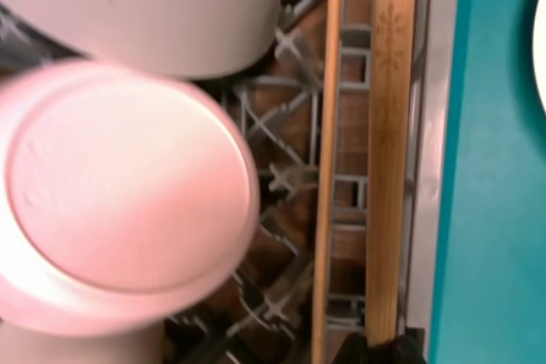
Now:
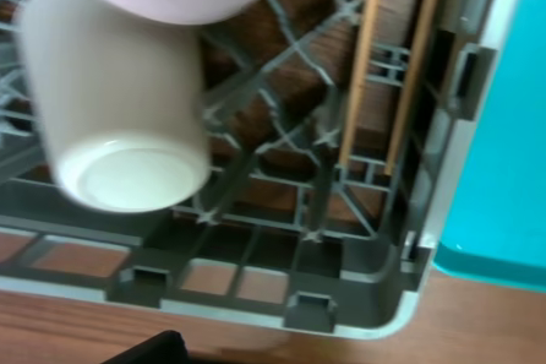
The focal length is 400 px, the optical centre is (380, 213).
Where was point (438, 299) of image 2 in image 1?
out of view
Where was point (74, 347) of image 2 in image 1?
out of view
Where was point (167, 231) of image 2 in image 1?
out of view
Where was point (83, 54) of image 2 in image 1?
out of view
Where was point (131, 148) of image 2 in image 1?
out of view
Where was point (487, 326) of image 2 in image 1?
out of view
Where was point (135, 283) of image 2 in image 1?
out of view
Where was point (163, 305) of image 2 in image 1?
out of view
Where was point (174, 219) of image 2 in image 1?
out of view
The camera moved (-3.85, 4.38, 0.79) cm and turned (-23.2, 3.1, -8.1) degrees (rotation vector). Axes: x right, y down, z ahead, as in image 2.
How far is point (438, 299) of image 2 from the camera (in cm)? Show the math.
Same point in image 1: out of view, so can't triangulate
Depth by eye ≈ 34.9 cm
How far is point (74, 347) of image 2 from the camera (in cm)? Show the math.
Same point in image 1: out of view, so can't triangulate
Depth by eye ≈ 36.4 cm
